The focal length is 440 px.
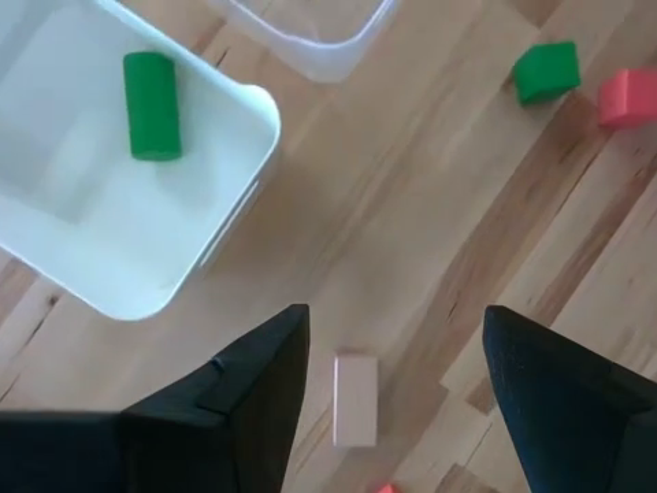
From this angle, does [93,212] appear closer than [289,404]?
No

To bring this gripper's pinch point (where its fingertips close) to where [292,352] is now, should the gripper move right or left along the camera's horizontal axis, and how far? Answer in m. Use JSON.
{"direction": "left", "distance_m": 0.026}

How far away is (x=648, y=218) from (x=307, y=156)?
25.5 centimetres

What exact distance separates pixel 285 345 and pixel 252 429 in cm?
1.9

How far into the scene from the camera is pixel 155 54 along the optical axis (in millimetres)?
280

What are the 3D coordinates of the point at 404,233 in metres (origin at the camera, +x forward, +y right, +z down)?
(0.310, 0.054, -0.009)

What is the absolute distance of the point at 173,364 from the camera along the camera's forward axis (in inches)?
12.18

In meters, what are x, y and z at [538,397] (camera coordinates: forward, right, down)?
(0.079, 0.039, 0.028)

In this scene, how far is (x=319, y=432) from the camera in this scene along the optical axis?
1.011ft

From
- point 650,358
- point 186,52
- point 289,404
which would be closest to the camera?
point 289,404

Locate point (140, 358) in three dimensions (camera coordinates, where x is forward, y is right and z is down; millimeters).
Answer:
(309, -127, 76)

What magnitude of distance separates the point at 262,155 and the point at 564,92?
211 millimetres

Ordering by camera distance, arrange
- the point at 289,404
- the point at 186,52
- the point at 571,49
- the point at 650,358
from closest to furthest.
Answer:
the point at 289,404, the point at 186,52, the point at 571,49, the point at 650,358

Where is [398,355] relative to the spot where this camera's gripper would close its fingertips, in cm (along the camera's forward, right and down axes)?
(20.2, 3.1, 5.7)

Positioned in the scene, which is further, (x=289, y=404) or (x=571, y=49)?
(x=571, y=49)

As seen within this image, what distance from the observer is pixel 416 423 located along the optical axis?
0.31m

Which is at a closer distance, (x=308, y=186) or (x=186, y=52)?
(x=186, y=52)

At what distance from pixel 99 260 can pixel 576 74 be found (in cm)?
33.0

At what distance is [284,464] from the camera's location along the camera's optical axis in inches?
3.39

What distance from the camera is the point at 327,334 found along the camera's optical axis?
309mm

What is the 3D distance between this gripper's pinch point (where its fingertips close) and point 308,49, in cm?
19.7

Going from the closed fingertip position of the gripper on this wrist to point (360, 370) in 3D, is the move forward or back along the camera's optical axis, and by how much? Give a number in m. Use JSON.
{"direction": "forward", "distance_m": 0.194}

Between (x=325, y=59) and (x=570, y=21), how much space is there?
0.19m

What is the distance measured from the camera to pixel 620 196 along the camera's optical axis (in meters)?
0.31

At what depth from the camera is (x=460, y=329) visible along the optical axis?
1.015 ft

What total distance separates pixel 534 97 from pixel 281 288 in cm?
22.0

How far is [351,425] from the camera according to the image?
302 millimetres
